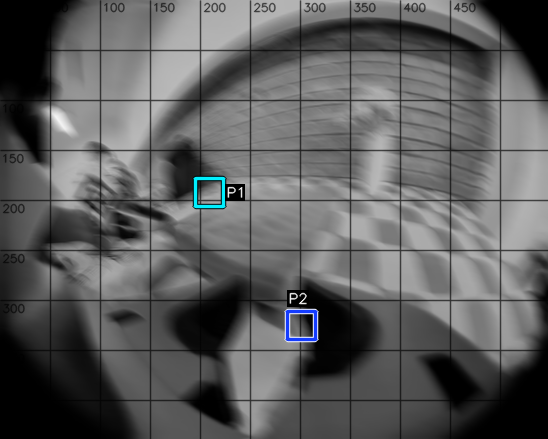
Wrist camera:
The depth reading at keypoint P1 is 64.4 cm.
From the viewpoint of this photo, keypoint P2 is 10.9 cm away.
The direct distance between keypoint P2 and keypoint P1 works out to 69.5 cm.
